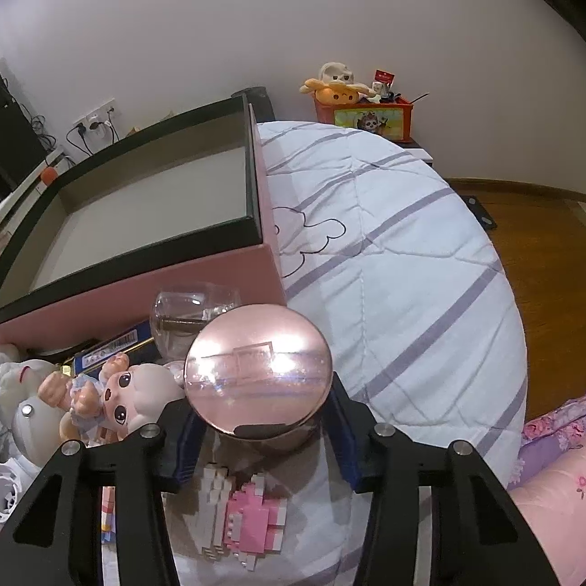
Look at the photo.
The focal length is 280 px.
Which direction in the image, down or up, should the round rose-gold tin at <259, 374> be moved toward the pink brick model?

down

Which is it in the photo: is the box at <135, 216> to the left or to the right of the round rose-gold tin at <259, 374>?

left

The box at <135, 216> doesn't move. Which way, right or left, does the pink brick model need to travel in the image to reach it?

left

In the displayed image, does the box at <135, 216> lie down or up relative to the round rose-gold tin at <259, 374>?

up

Suppose the box at <135, 216> doesn't move. Would the round rose-gold tin at <259, 374> have to travel farther from the camera or closer to the camera to reach it?

farther

Can you tell me if the big-eyed doll is right or left of the pink brick model in this shot?

left

If the pink brick model is your reference, is the big-eyed doll up or down in this image?

up

In terms of width, is the round rose-gold tin at <259, 374> smaller than 20 mm?

no

